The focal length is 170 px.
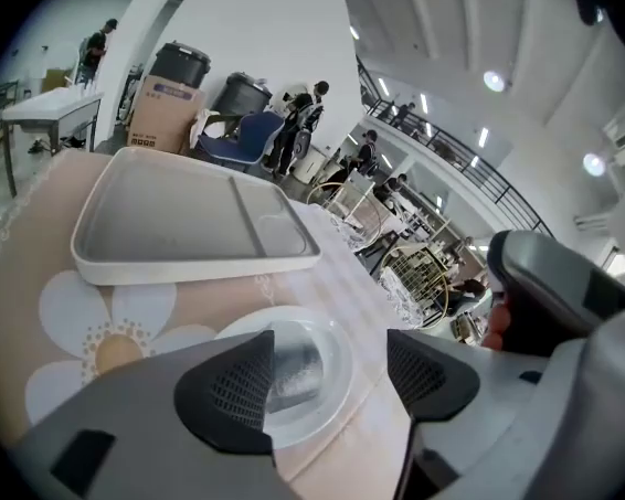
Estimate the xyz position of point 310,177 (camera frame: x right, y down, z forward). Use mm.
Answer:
(-45, -1399, 3063)

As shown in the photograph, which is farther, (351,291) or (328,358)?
(351,291)

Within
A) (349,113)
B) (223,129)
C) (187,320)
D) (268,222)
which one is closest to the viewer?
(187,320)

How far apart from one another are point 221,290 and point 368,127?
620.2 centimetres

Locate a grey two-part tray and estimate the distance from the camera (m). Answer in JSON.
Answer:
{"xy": [182, 222], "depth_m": 0.170}

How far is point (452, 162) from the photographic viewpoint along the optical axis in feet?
11.290

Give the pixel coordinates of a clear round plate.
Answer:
(335, 358)

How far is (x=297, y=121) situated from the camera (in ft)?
6.422

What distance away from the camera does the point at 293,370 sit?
138 mm

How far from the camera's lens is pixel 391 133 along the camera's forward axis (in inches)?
160.89

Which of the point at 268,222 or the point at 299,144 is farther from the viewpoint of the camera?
the point at 299,144

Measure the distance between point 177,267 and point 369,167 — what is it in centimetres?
281.1

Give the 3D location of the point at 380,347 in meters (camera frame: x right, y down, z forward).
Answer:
(0.105, 0.154, 0.228)

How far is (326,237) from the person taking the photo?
0.387 meters

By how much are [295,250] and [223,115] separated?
1.554 m

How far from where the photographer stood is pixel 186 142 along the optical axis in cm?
123.8

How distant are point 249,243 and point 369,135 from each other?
3.165 metres

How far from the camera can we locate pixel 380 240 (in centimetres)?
171.2

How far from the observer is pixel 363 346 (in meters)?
0.212
